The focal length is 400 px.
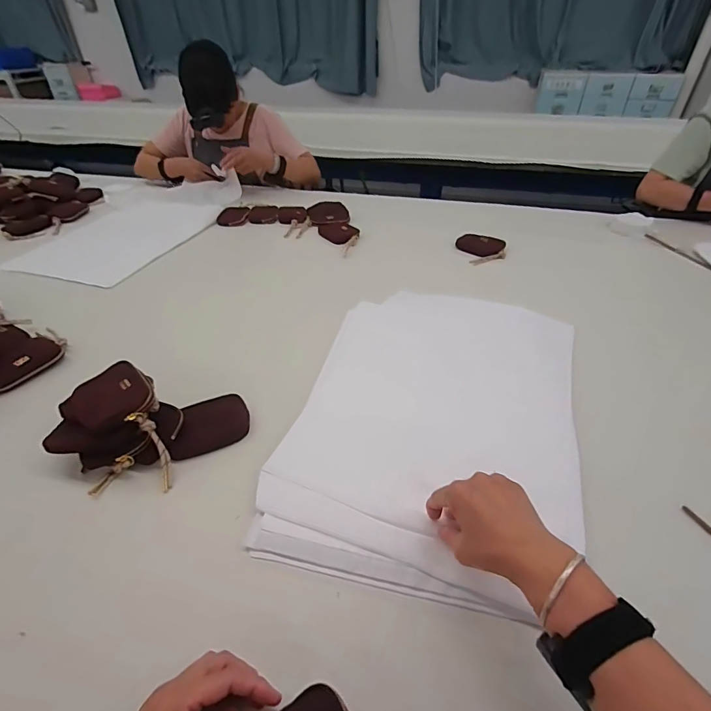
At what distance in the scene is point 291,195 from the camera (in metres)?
1.371

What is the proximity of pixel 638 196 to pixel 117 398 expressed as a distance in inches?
62.37

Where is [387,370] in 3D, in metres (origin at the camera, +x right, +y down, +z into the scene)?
(0.053, 0.024, 0.658)

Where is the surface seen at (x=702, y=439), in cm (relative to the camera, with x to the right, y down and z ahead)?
(45.8, 11.1, 52.8)

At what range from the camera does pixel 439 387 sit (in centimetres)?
61.4

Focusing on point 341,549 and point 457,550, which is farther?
point 341,549

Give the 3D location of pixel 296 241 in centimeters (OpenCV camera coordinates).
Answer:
(-16.1, -31.2, 109.0)

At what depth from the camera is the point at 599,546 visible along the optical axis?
0.558 meters

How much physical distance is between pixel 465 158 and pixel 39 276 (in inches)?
92.94

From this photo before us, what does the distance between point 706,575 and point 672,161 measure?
4.328 ft

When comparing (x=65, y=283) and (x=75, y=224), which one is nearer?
(x=65, y=283)

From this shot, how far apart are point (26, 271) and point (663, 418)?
1294mm

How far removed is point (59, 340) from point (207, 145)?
3.416 feet

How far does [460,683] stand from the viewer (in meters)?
0.363

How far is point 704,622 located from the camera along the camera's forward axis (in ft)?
1.452

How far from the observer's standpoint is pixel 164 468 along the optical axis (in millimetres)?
516

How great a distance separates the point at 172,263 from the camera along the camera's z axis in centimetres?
100.8

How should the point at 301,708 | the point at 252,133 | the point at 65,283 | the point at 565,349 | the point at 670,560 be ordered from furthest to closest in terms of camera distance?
the point at 252,133
the point at 65,283
the point at 565,349
the point at 670,560
the point at 301,708

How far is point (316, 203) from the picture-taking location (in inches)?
50.85

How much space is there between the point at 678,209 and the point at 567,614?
144.6 centimetres

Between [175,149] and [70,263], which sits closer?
[70,263]

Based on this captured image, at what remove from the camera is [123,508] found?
1.618 ft

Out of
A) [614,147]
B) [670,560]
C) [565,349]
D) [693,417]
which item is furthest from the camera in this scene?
[614,147]
